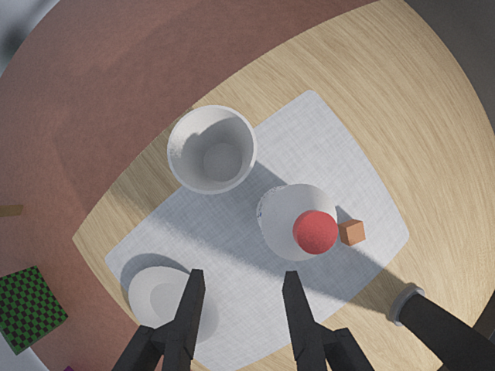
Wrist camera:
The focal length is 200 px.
whats the distance gripper tips -> the plate at (164, 297)
No need to be exact.
=> Approximately 224 millimeters.
Which is closer to your fingertips, the bottle at (306, 227) or the cup at (212, 149)?
=> That's the bottle.
quick check: the block at (352, 232) left or right of the tool tip
=> The answer is right.
Is point (308, 161) positioned less than 380 millimeters from the arm's fingertips?
=> yes
Given the gripper's current pointing direction, how far ahead of the fingertips is the block at (352, 232)? No need to be exact.
=> Approx. 113 millimeters.
Determine the lateral and vertical displacement of the end effector required to align it with point (335, 90) in the end effector's frame. No need to be exact.
=> You'd go 145 millimeters to the right and 142 millimeters up.
Lateral offset, tool tip to point (188, 247)? No need to be exact.
=> Roughly 80 millimeters to the left for point (188, 247).
